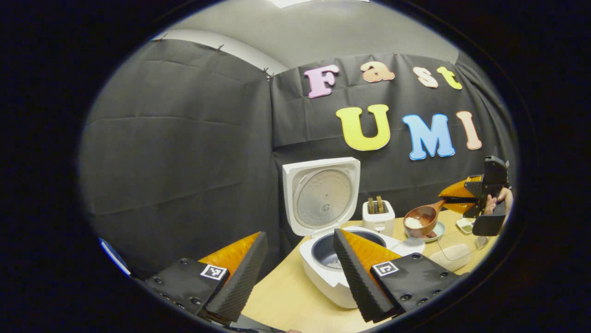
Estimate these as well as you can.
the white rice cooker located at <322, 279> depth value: 23.9 cm
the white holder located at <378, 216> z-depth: 47.3 cm
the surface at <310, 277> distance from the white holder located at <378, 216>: 35.1 cm
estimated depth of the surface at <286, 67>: 252.8 cm
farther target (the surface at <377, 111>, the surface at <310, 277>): The surface at <377, 111>
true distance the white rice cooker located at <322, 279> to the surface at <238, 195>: 69.5 cm
